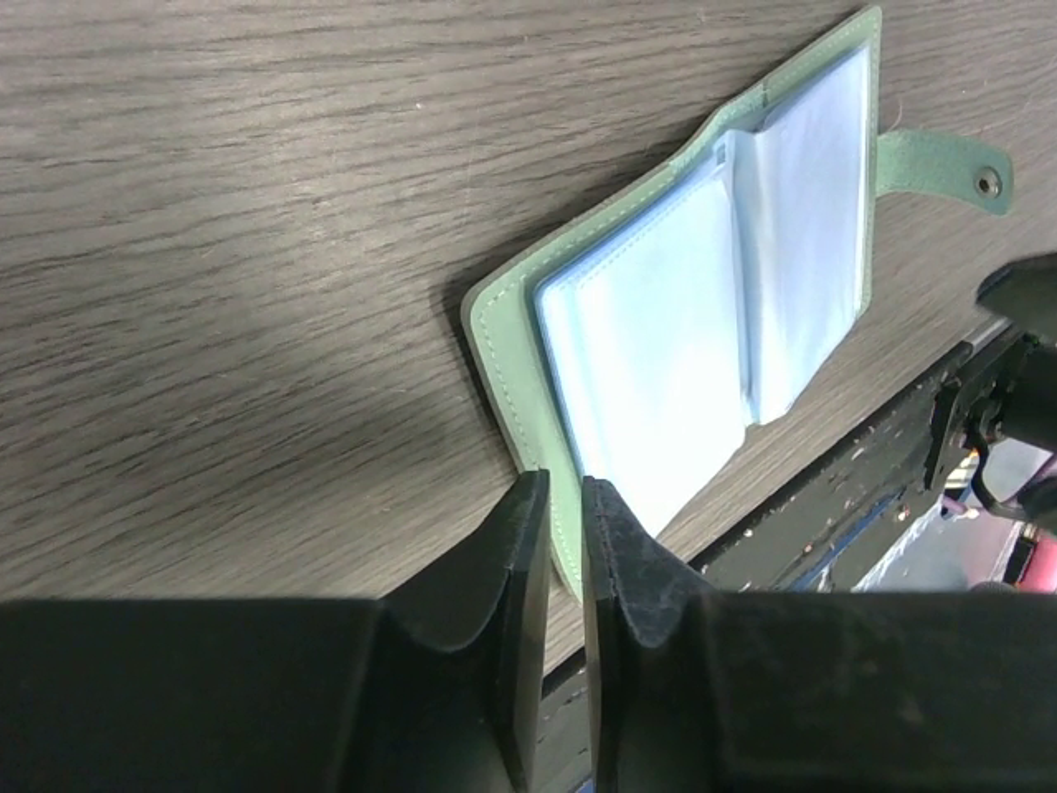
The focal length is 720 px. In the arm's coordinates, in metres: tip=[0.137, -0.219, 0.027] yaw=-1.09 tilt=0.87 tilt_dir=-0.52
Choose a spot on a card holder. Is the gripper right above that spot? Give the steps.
Card holder: at (922, 161)
Spot straight below the gripper: (520, 465)
Error right in the picture ≈ 0.164 m
Error up in the picture ≈ 0.052 m
Picture right, in the arm's axes = (cos(yaw), sin(yaw)) = (cos(-1.09), sin(-1.09)) = (0.462, -0.887)
Picture up, in the arm's axes = (-sin(yaw), cos(yaw)) = (0.887, 0.462)
Move = error right × picture right + error up × picture up = 0.164 × (0.462, -0.887) + 0.052 × (0.887, 0.462) = (0.122, -0.121) m
Target = tip + move = (0.137, -0.219) + (0.122, -0.121) = (0.259, -0.340) m
Distance to move = √(0.122² + (-0.121)²) = 0.172 m
Lined up (within 0.02 m)? 0.172 ≥ 0.02, so no
